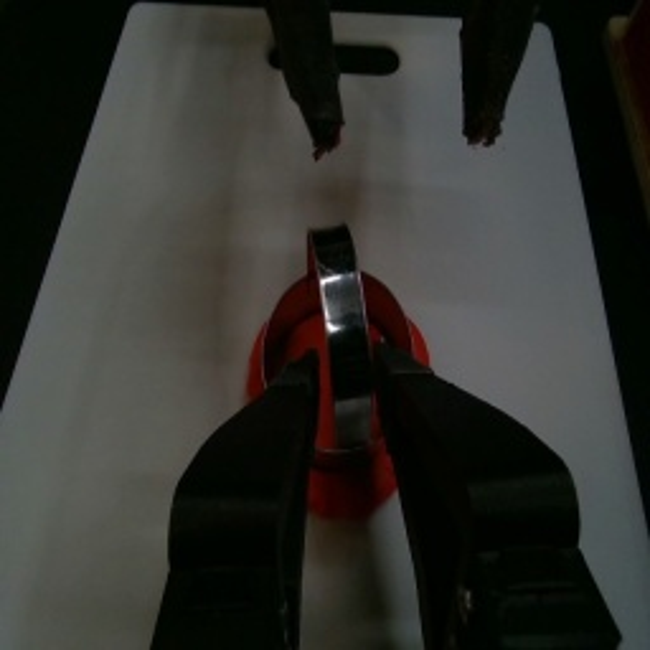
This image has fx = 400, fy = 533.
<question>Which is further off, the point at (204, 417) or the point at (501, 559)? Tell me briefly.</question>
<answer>The point at (204, 417) is farther.</answer>
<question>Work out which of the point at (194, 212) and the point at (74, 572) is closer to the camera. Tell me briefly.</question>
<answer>Should be the point at (74, 572).</answer>
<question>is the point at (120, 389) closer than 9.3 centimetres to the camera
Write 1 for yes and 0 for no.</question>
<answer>0</answer>
